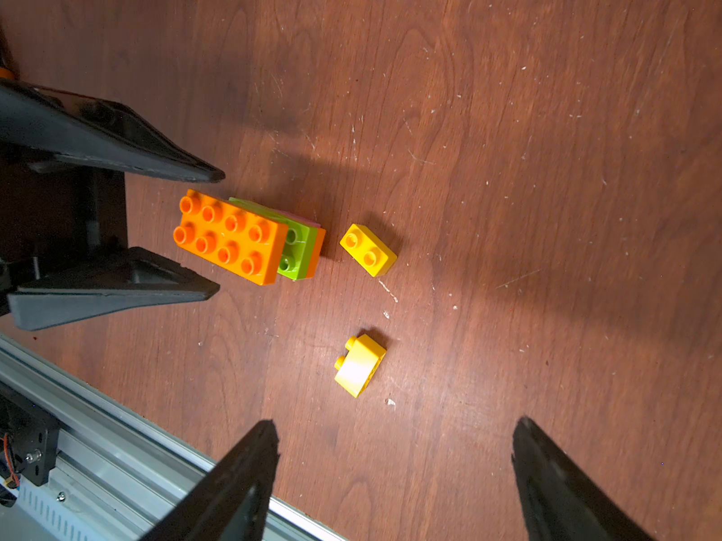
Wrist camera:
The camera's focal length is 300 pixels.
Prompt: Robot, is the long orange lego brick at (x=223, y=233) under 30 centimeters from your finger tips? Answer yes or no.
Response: yes

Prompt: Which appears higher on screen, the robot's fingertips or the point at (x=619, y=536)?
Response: the robot's fingertips

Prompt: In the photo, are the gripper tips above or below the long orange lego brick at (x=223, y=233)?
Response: below

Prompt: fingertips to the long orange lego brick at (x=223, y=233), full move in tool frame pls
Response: 9.7 centimeters left, 2.7 centimeters up, 9.4 centimeters forward

